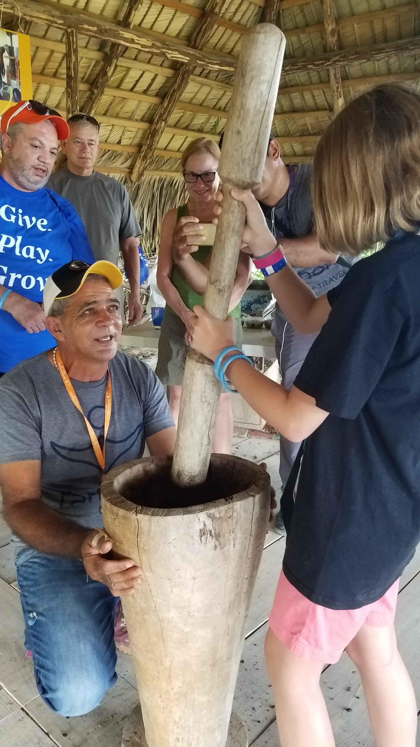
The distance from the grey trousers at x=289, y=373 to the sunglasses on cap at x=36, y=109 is 1.23 m.
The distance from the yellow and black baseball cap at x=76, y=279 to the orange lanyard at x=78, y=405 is 0.32 m.
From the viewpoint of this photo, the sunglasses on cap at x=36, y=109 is 2.29 m away.
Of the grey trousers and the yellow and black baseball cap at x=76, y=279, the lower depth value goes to the yellow and black baseball cap.
